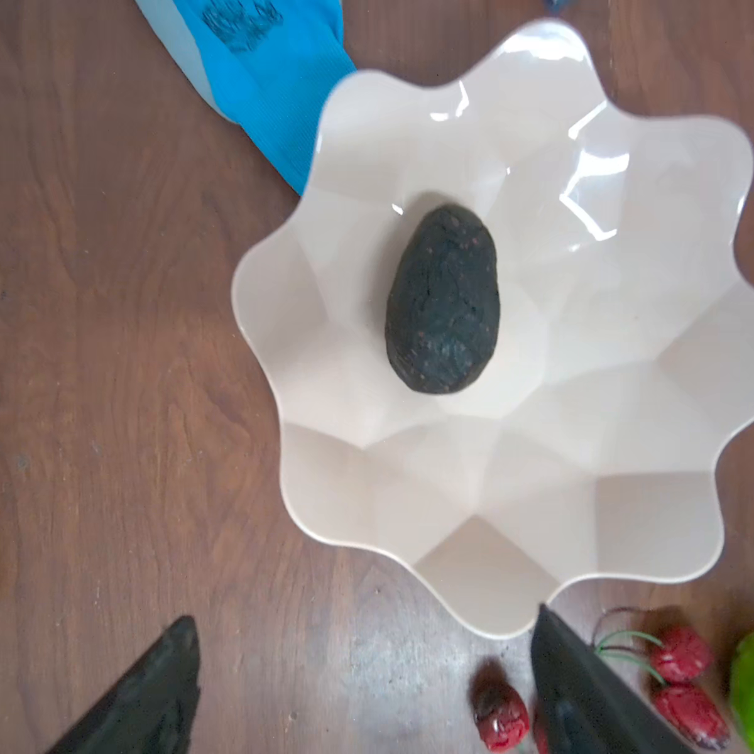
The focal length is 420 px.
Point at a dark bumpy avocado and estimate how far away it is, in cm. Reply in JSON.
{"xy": [443, 302], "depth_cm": 19.4}
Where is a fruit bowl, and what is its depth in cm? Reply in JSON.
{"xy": [531, 482], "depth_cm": 22.7}
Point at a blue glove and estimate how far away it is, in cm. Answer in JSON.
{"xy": [259, 53], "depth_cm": 24.4}
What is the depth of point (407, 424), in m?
0.238
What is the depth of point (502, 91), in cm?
20.9
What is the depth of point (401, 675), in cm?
25.0
